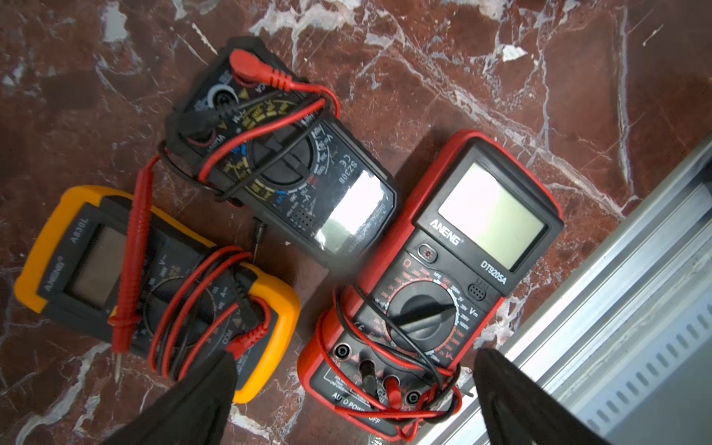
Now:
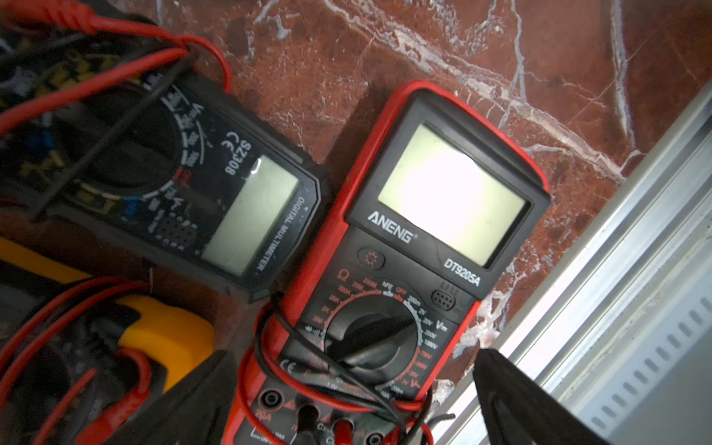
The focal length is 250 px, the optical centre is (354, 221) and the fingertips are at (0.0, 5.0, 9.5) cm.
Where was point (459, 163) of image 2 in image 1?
[496, 191]
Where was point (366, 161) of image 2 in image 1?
[432, 183]
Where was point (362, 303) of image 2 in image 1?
[417, 286]
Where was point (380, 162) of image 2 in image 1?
[443, 186]
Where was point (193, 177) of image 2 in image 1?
[319, 182]
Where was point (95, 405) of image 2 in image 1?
[228, 334]
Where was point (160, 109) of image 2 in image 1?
[308, 136]
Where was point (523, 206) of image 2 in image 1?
[542, 228]
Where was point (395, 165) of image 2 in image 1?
[453, 189]
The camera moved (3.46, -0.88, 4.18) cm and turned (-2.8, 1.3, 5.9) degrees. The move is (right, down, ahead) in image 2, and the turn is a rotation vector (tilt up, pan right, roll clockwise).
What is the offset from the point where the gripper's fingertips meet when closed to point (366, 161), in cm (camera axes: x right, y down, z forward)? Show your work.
Match in image 1: (432, 183)
Lens distortion: small
Without the rotation = (432, 183) rotated by (2.8, -1.3, -5.9) degrees = (422, 163)
Disparity in x = 422 - 366 = 56 px
Pixels from centre = 422 - 354 = 68 px
Depth = (focal length * move right - pixels from centre * move ahead) / disparity = (250 * 3.46 - 68 * 4.18) / 56 = (865 - 284.24) / 56 = 580.76 / 56 = 10.4 cm
Right of the camera ≈ 0.5 cm
Down from the camera ≈ -2.3 cm
Offset = (right, down, depth) - fingertips = (0.5, -2.3, 10.4) - (0.0, 5.0, 9.5) = (0.5, -7.3, 0.9) cm
Would the fingertips close on that exact spot? no
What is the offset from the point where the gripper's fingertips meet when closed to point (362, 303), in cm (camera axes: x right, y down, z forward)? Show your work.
Match in image 1: (417, 286)
Lens distortion: small
Without the rotation = (417, 286) rotated by (2.8, -1.3, -5.9) degrees = (416, 266)
Disparity in x = 416 - 362 = 54 px
Pixels from centre = 416 - 354 = 62 px
Depth = (focal length * move right - pixels from centre * move ahead) / disparity = (250 * 3.46 - 62 * 4.18) / 54 = (865 - 259.16) / 54 = 605.84 / 54 = 11.2 cm
Right of the camera ≈ 0.4 cm
Down from the camera ≈ 3.4 cm
Offset = (right, down, depth) - fingertips = (0.4, 3.4, 11.2) - (0.0, 5.0, 9.5) = (0.4, -1.6, 1.7) cm
Would the fingertips close on that exact spot? no
